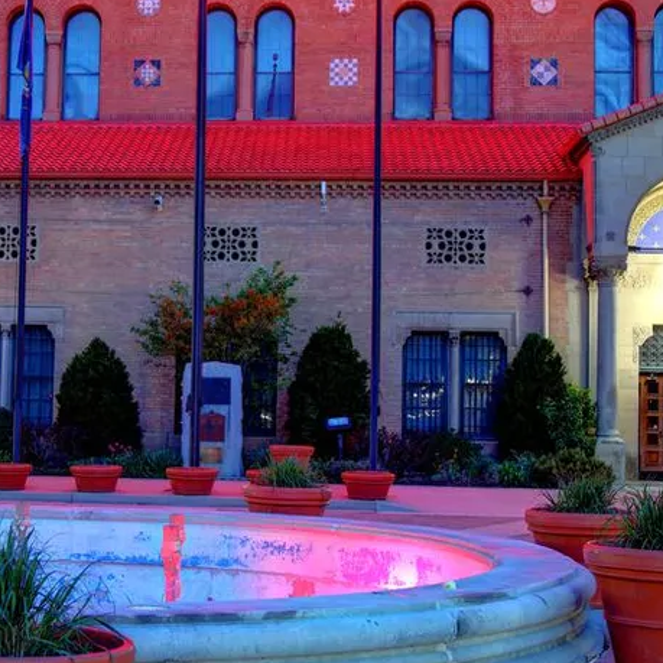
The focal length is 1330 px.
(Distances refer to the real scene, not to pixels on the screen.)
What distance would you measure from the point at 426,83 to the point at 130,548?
1070 inches

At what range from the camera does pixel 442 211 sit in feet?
112

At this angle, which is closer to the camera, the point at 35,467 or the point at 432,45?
the point at 35,467

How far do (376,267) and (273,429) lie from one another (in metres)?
8.67

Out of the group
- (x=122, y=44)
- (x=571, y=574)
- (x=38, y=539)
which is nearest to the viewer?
(x=571, y=574)

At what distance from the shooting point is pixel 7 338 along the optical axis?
34.6 metres

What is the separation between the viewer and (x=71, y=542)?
1373cm

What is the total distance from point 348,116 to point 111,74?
7.10 metres

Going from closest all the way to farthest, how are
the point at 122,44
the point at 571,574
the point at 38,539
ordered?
the point at 571,574
the point at 38,539
the point at 122,44

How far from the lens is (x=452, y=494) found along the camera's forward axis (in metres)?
28.0

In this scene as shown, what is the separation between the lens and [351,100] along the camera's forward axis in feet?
125

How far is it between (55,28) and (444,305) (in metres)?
14.5

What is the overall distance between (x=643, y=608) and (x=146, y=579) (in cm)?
595

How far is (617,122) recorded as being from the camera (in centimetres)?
3227

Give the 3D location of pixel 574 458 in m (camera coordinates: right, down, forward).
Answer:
(3.53, 1.85, 19.80)

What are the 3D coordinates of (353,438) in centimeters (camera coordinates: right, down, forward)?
(52, 261, 3278)

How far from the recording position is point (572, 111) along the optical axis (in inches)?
1500

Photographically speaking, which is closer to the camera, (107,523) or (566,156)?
(107,523)

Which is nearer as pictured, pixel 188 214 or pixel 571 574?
pixel 571 574

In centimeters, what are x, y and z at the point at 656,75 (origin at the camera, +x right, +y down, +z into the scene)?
(927, -731, 3857)

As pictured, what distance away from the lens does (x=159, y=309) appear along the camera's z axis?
33359 millimetres

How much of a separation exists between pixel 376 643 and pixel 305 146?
28798mm

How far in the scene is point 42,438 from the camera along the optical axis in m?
31.7
